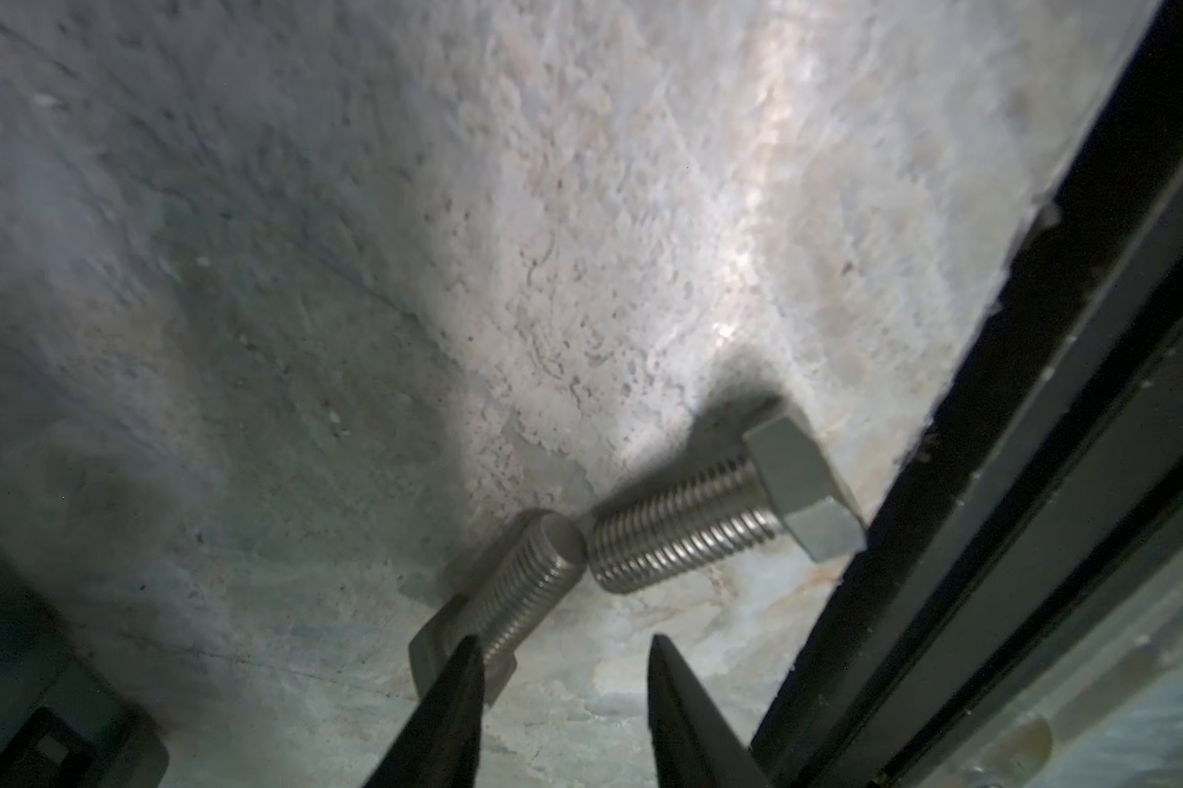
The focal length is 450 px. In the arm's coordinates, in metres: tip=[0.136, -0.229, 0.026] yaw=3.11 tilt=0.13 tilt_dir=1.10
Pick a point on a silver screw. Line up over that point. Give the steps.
Silver screw: at (774, 492)
Where the gripper would land: (565, 568)
Gap right in the picture ≈ 0.035 m
Gap up in the picture ≈ 0.043 m
Picture right, in the arm's axes = (cos(yaw), sin(yaw)) = (cos(3.11), sin(3.11)) = (-1.000, 0.032)
Picture up, in the arm's axes = (-sin(yaw), cos(yaw)) = (-0.032, -1.000)
Move = gap right × picture right + gap up × picture up = 0.035 × (-1.000, 0.032) + 0.043 × (-0.032, -1.000) = (-0.036, -0.042) m
New position = tip + move = (0.136, -0.229) + (-0.036, -0.042) = (0.100, -0.271) m
Length of the move = √((-0.036)² + (-0.042)²) = 0.055 m
Lined up before moving (within 0.02 m)? 0.055 ≥ 0.02, so no
